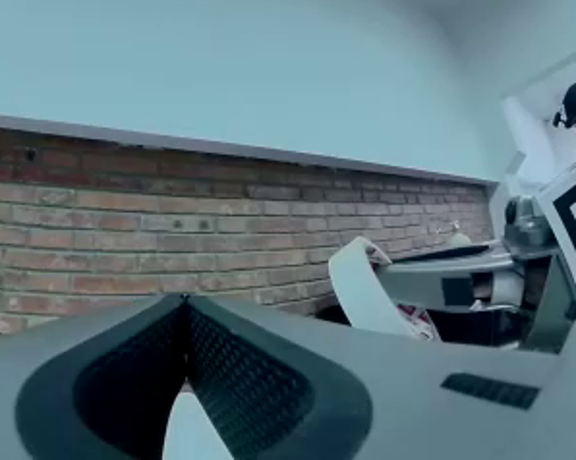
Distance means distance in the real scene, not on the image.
Q: Distance, point (x=147, y=198) to point (x=379, y=99)? A rough figure will do.
A: 127 centimeters
Q: distance camera point (x=302, y=47)
A rough figure will do.
A: 117 centimeters
Q: How much farther from the viewer is point (x=379, y=99) than point (x=169, y=171)? A rough figure will do.
A: 59 centimeters
Q: Point (x=430, y=33) closer than point (x=383, y=10)?
A: nope
Q: How much distance separates the camera from point (x=147, y=198)? A rough figure will do.
A: 82 centimeters
Q: From where this photo was taken, how far away is point (x=134, y=184)? A rough figure will do.
A: 80 centimeters
